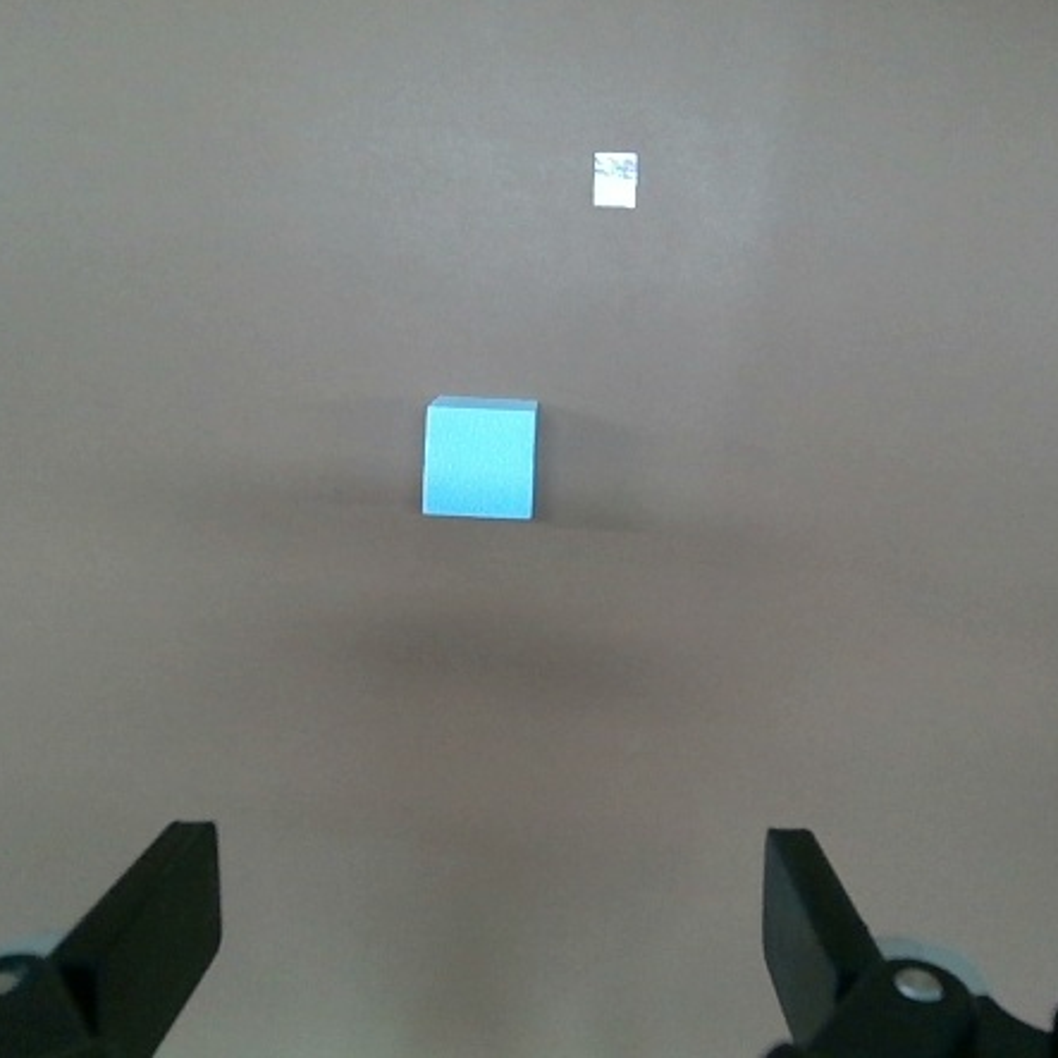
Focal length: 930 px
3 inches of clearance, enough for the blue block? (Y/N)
Y
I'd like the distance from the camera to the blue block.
Roughly 20.5 inches.
